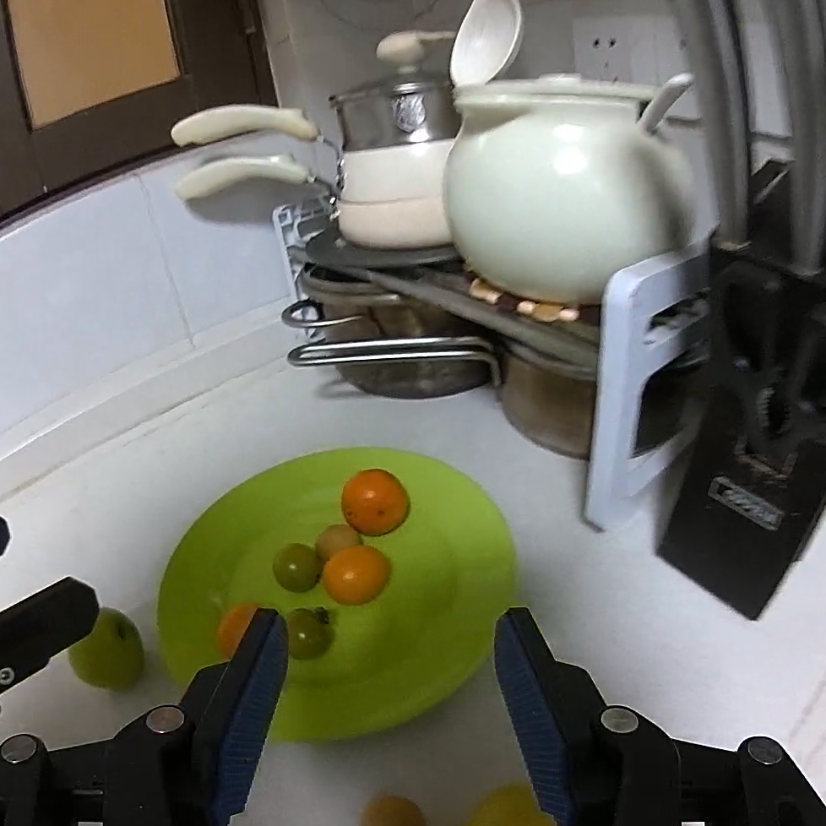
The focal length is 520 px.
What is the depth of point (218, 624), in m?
0.290
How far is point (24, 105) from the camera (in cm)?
32.5
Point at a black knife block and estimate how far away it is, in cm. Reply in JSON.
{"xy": [761, 475], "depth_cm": 21.0}
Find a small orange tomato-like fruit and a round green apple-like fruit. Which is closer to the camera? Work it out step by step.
Small orange tomato-like fruit: pixel (357, 571), depth ≈ 28.2 cm
Round green apple-like fruit: pixel (109, 659), depth ≈ 25.1 cm
Compare the depths: 25.1 < 28.2
Closer to the camera: round green apple-like fruit
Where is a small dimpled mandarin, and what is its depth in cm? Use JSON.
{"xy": [390, 819], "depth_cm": 18.4}
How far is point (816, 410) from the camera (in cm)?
15.7
